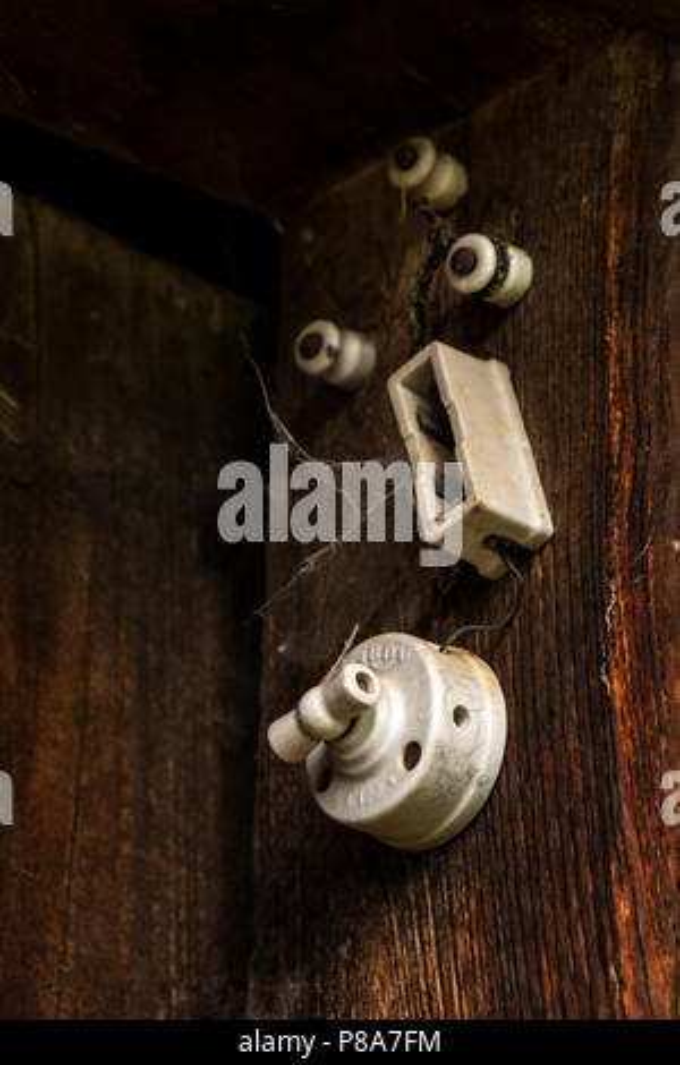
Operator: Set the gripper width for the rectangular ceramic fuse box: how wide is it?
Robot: 1.4 inches
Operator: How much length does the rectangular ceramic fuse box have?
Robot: 2.8 inches
